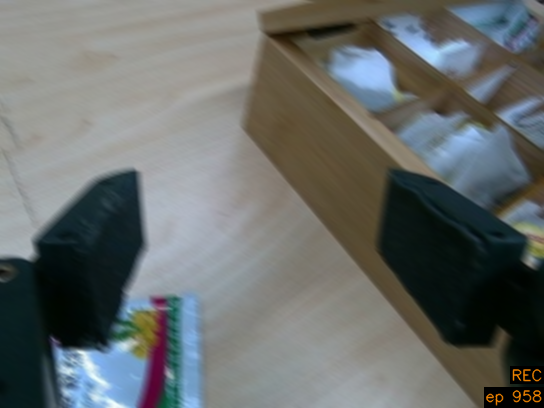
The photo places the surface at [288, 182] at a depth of 9.7in.
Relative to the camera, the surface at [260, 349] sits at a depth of 7.2in.
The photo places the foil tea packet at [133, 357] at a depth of 6.2in.
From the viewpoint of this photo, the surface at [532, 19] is 11.5in away.
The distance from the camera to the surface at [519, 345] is 2.8in.
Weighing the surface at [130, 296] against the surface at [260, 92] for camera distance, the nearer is the surface at [130, 296].
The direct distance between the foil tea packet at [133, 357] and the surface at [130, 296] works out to 1.3in.
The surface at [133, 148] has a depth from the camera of 9.2in.
